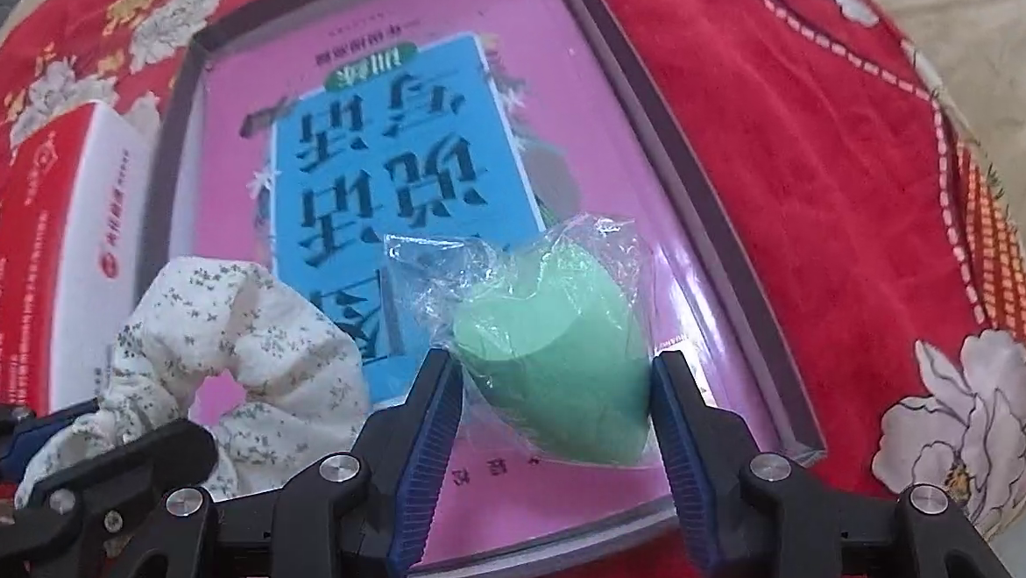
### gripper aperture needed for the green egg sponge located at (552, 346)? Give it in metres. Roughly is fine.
around 0.04 m

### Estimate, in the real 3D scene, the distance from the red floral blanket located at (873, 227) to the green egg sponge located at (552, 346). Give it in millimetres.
around 143 mm

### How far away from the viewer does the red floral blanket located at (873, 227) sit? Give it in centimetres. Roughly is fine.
around 18 cm

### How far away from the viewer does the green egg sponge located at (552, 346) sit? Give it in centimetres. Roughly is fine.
around 11 cm

